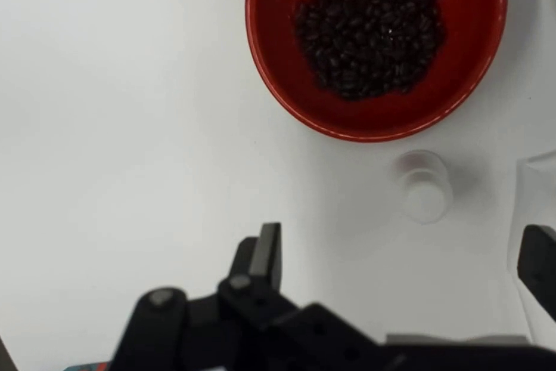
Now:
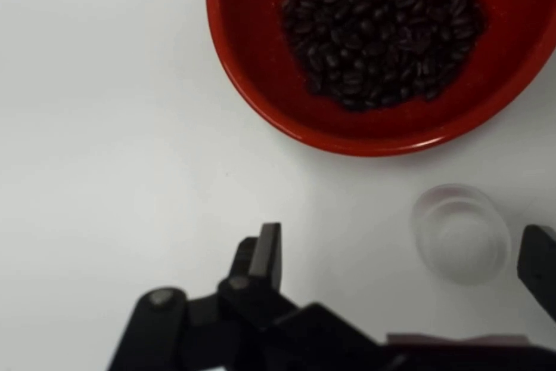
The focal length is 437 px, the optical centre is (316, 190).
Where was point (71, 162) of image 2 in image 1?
[125, 132]
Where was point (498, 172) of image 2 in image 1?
[449, 142]
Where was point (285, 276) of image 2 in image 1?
[300, 215]
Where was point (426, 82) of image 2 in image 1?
[401, 80]
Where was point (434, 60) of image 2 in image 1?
[408, 63]
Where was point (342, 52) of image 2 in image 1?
[342, 55]
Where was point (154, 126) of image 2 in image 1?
[193, 105]
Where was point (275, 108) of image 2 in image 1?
[300, 108]
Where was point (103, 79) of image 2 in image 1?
[147, 66]
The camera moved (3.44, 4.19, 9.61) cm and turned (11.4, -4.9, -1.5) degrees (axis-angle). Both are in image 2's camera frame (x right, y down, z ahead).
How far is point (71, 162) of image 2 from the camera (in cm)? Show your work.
In image 1: (125, 132)
Lens distortion: small
With the camera's turn undone = (125, 132) rotated by (-11.4, 4.9, 1.5) degrees = (170, 216)
Disparity in x = 170 − 71 = 99 px
Pixels from centre = 170 − 316 = -146 px
Depth = (focal length × move right − pixels from centre × move ahead) / disparity = (437 × 3.44 − (-146) × 9.61) / 99 = (1503.28 − (-1403.06)) / 99 = 2906.34 / 99 = 29.4 cm
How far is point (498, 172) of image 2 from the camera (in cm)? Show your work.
In image 1: (449, 142)
Lens distortion: small
With the camera's turn undone = (449, 142) rotated by (-11.4, 4.9, 1.5) degrees = (491, 233)
Disparity in y = 233 − 172 = 61 px
Pixels from centre = 233 − 190 = 43 px
Depth = (focal length × move down − pixels from centre × move ahead) / disparity = (437 × 4.19 − 43 × 9.61) / 61 = (1831.03 − 413.23) / 61 = 1417.8 / 61 = 23.2 cm
